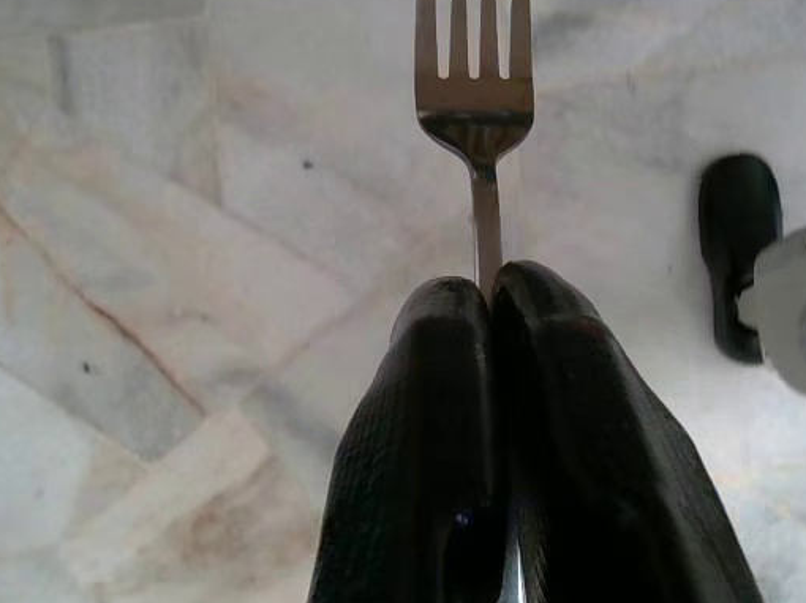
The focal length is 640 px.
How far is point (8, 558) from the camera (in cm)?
83.9
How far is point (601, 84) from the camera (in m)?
0.627
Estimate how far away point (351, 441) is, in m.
0.065
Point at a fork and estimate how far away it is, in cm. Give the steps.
Position in the image: (479, 116)
Opposite edges: (416, 98), (533, 98)
Apparent span = 533 − 416 = 117 px
True span ≈ 2.3 cm
Depth = focal length × true span ÷ apparent span = 640 × 2.3 ÷ 117 = 12.6 cm
